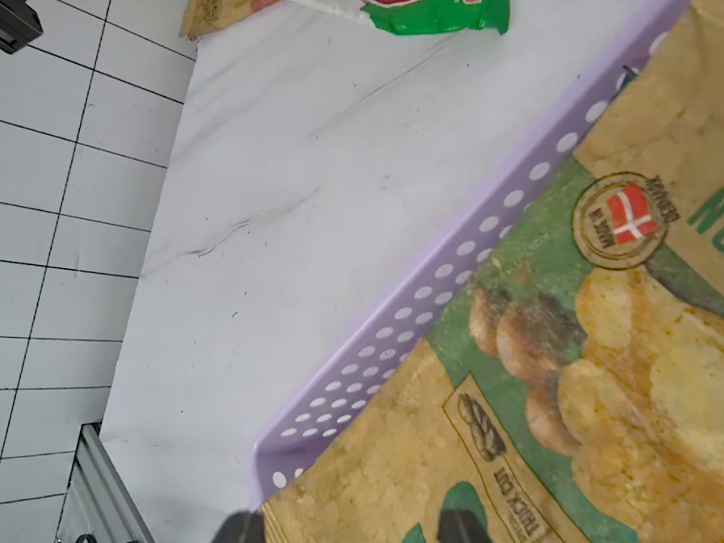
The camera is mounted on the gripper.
[request] I need to know if the surface at 650,269 is closer than 8.4 cm to the camera. Reply YES or NO.
[reply] NO
[request] Let me know the depth of the surface at 109,30.
[reply] 62.0 cm
[request] Camera-to-surface at 711,475 range?
[reply] 15.9 cm
[request] How much depth separates the surface at 418,351 from the surface at 92,411?
[reply] 49.5 cm
[request] What's the distance from my viewpoint to the surface at 77,33?
[reply] 59.9 cm
[request] distance from camera to the surface at 614,166?
[reply] 17.8 cm
[request] Using depth, how far is the surface at 109,30 from the surface at 650,269?
[reply] 65.4 cm
